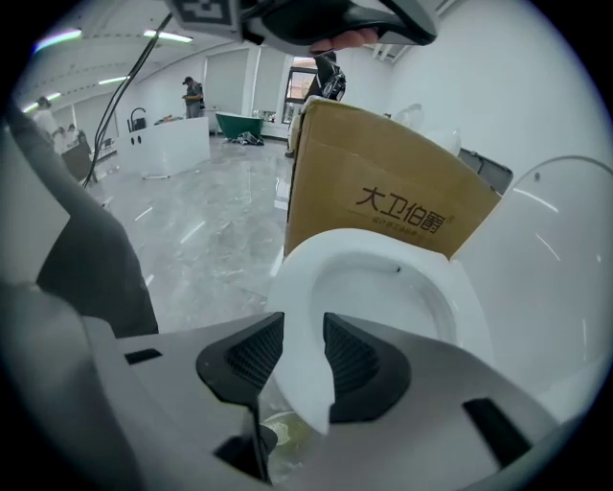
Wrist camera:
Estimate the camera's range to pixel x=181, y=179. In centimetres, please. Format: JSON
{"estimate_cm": 109.9}
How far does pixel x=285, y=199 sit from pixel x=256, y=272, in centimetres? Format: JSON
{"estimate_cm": 70.5}
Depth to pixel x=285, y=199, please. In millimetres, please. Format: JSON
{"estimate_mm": 1140}
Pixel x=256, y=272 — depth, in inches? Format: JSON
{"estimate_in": 25.2}
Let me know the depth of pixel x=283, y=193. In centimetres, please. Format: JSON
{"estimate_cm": 121.5}
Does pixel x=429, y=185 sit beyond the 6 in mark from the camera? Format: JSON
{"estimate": true}
